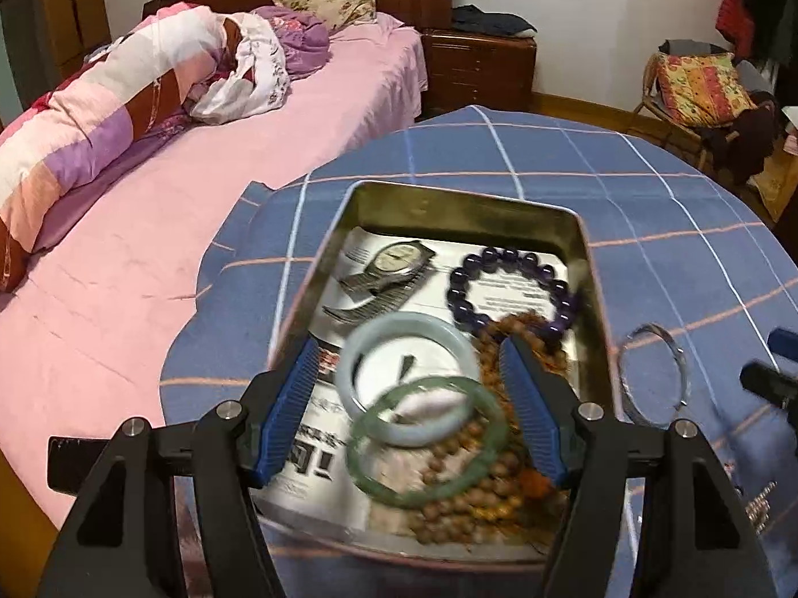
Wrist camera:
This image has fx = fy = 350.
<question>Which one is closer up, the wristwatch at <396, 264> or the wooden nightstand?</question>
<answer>The wristwatch.</answer>
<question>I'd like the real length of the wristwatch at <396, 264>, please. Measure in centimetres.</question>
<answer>5.4 centimeters.</answer>
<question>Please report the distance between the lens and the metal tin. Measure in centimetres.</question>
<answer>23.5 centimeters.</answer>
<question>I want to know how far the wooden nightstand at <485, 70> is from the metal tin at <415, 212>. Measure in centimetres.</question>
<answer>151.3 centimeters.</answer>
